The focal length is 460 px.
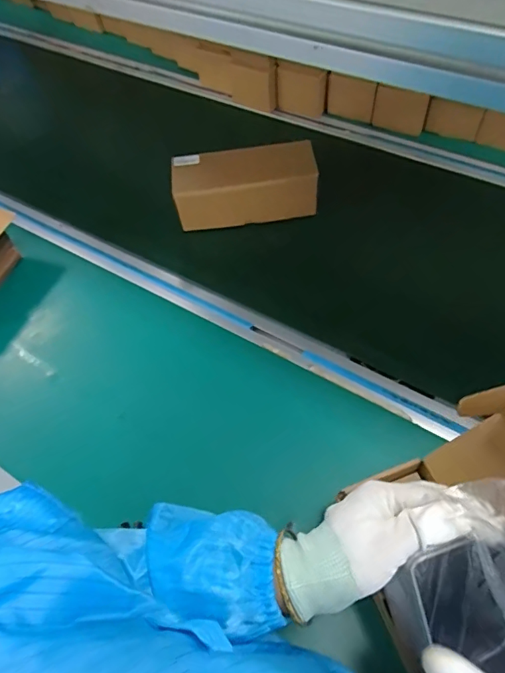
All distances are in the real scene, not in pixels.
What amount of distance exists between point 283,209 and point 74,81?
0.766m

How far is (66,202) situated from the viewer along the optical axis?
1459 millimetres

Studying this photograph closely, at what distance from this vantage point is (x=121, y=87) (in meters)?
1.142

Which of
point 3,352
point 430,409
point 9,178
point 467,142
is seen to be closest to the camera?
point 430,409

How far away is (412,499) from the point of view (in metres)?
0.299

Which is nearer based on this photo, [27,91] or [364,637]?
[364,637]

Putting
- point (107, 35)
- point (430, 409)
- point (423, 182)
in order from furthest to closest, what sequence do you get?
point (107, 35), point (423, 182), point (430, 409)

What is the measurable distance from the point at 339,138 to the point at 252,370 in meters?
0.517

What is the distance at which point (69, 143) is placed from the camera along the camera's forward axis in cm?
131.3

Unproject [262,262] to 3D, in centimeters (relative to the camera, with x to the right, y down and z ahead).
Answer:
(1.6, -11.8, 73.5)

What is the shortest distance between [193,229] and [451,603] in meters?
0.614

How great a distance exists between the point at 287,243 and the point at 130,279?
25.3 cm

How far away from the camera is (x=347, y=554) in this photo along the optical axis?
11.32 inches

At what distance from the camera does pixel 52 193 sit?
143.2 cm

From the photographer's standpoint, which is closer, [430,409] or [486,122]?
[430,409]

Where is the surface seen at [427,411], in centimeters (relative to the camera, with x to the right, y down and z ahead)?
(21.4, 9.2, 56.2)

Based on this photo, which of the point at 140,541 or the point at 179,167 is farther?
the point at 179,167

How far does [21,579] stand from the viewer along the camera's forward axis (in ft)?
0.583

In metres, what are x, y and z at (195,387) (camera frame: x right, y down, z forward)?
(-0.075, 0.068, 0.610)

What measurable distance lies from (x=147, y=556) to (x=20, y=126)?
1300 millimetres

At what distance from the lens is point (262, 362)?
2.018 feet

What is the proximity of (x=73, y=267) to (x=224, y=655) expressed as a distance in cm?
64.6

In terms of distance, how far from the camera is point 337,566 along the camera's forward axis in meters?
0.284
